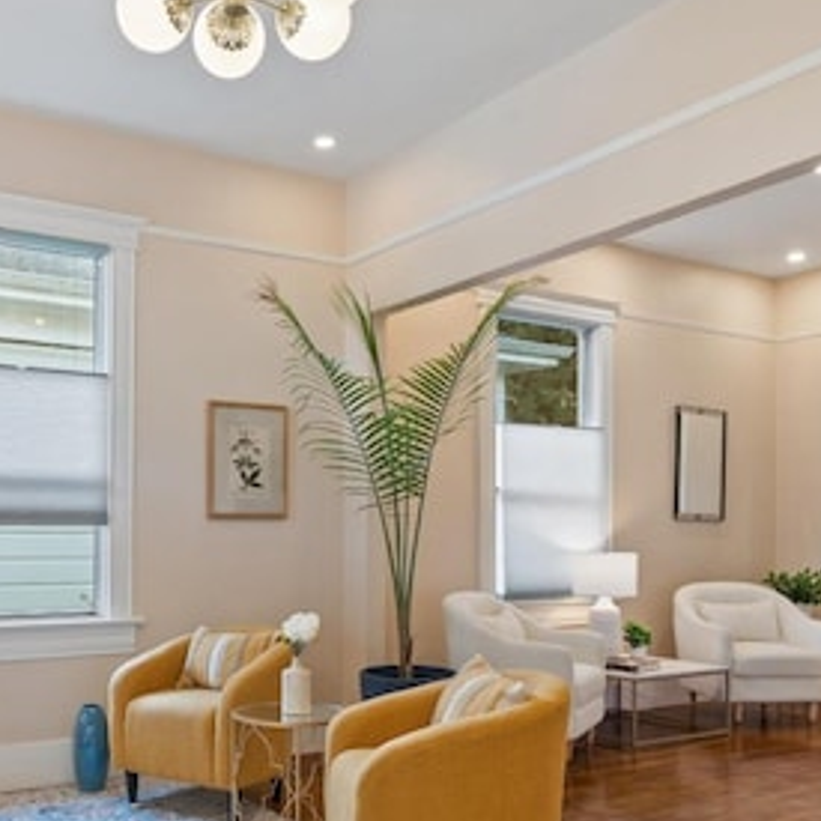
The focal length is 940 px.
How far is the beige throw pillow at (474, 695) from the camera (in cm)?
278.5
